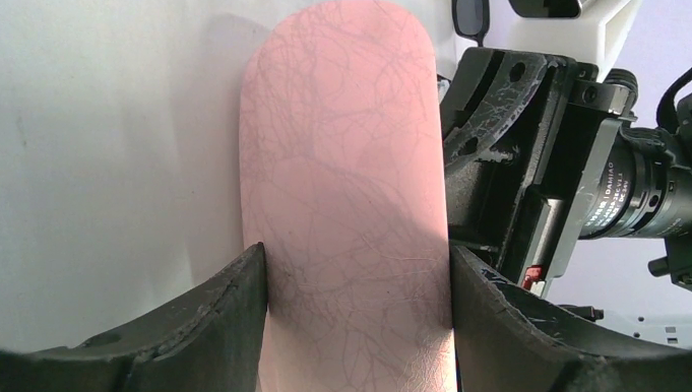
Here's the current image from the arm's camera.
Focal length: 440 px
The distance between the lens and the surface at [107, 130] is 5.0in.
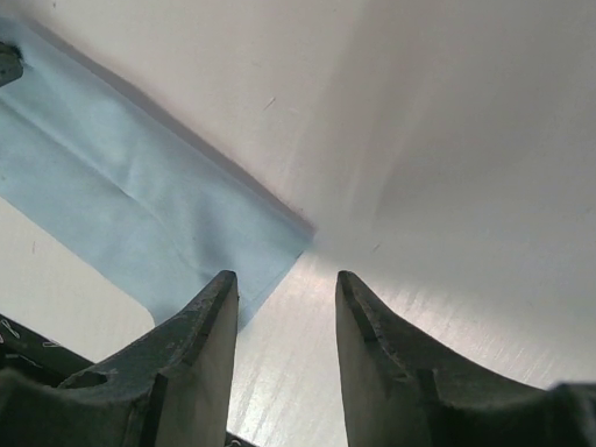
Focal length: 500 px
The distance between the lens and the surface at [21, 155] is 7.5in.
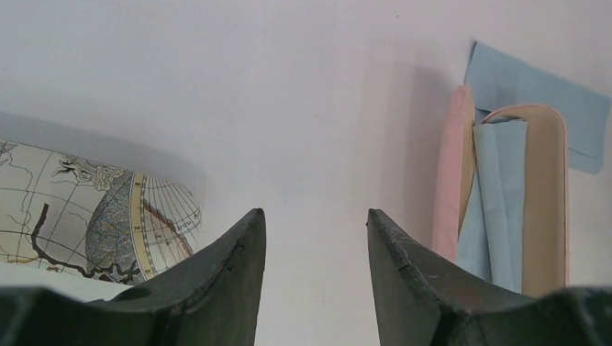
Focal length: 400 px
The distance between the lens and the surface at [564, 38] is 13.5in.
